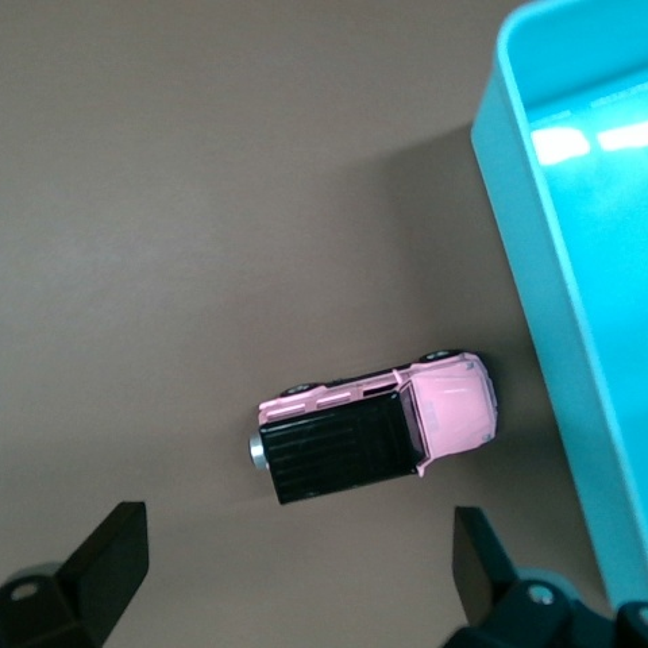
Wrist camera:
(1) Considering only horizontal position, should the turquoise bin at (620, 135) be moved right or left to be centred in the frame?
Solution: left
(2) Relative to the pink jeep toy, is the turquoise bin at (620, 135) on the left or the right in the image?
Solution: right
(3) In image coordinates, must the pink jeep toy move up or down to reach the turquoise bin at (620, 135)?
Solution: up
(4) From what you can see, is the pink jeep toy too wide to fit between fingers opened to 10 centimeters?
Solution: no
